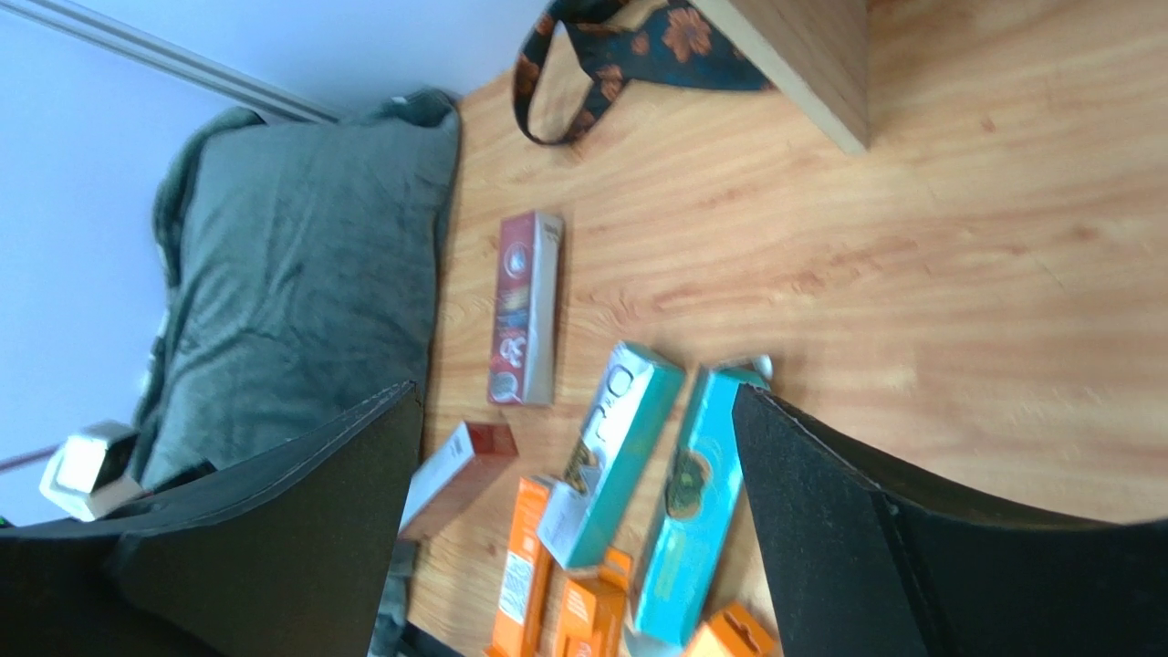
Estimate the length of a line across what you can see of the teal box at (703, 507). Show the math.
Real size ≈ 4.8 cm
Edge pixels: (662, 495), (731, 515)
Size in pixels = √((731 - 662)² + (515 - 495)²) = 72 px
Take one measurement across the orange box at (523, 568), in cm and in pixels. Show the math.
Real size ≈ 4.1 cm
Edge pixels: (506, 565), (549, 573)
Size in pixels = √((549 - 506)² + (573 - 565)²) = 44 px
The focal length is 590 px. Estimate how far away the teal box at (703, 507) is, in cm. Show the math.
Depth = focal length × real size / size in pixels = 590 × 4.8 / 72 = 39.3 cm
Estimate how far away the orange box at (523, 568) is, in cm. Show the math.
Depth = focal length × real size / size in pixels = 590 × 4.1 / 44 = 55.0 cm
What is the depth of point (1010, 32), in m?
0.343
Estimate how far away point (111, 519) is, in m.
0.070
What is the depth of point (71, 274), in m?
0.715
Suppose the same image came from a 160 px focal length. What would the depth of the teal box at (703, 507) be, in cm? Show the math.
Depth = focal length × real size / size in pixels = 160 × 4.8 / 72 = 10.7 cm
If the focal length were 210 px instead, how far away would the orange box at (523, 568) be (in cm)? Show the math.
Depth = focal length × real size / size in pixels = 210 × 4.1 / 44 = 19.6 cm
